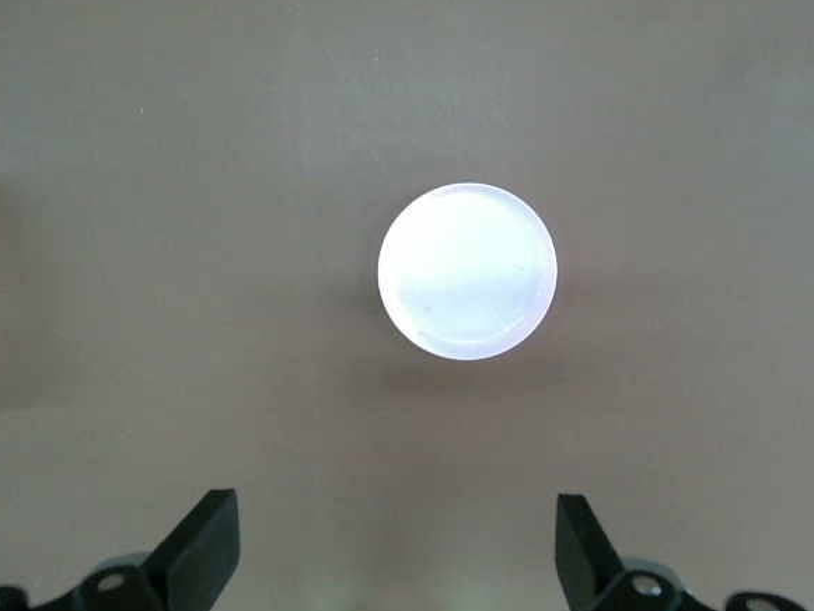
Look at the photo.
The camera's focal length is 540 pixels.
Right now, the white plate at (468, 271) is 42 cm from the gripper tips.
